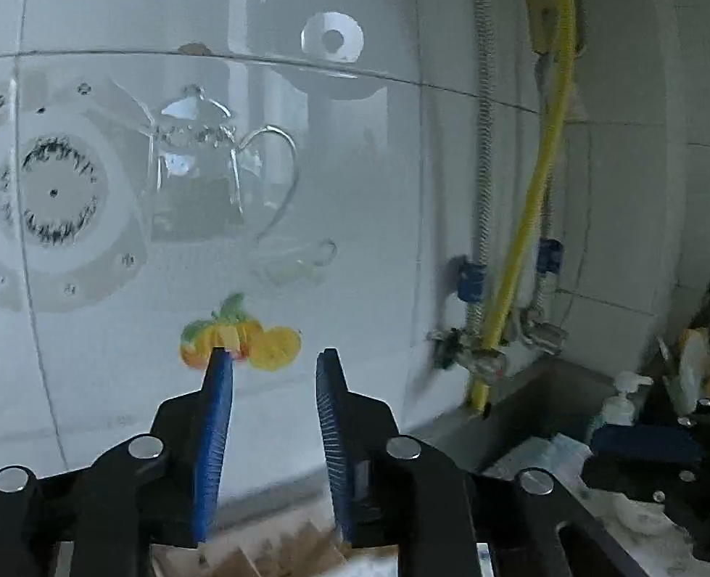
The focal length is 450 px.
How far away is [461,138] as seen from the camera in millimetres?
430

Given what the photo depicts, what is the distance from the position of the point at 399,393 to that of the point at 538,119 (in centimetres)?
38.2

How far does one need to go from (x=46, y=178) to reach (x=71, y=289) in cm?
7.1

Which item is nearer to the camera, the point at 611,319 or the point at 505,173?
the point at 505,173

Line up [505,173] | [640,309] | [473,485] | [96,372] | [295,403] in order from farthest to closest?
[640,309] → [505,173] → [295,403] → [96,372] → [473,485]

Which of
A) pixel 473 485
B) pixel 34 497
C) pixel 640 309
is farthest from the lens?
pixel 640 309

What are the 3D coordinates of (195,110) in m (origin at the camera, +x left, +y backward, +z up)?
(0.102, -0.261, 0.116)

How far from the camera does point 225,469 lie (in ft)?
1.133

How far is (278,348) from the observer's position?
347 mm

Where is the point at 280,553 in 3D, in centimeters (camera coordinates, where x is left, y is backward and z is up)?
(5.0, -31.1, -21.4)

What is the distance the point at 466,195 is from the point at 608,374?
14.91 inches

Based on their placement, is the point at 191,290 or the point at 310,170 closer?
the point at 191,290

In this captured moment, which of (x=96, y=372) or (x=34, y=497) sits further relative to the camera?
(x=96, y=372)

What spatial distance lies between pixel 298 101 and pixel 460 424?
1.312ft

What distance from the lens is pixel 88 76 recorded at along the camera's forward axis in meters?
0.211

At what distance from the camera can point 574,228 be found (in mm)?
603

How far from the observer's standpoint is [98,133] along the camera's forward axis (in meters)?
0.225

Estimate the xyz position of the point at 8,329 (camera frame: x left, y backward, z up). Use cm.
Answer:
(21.1, -21.5, -3.1)

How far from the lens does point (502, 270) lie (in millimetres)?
524

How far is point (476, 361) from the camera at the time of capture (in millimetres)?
442

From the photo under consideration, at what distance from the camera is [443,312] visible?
469mm

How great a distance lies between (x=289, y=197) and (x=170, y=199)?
9.0 centimetres

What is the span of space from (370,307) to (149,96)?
254mm
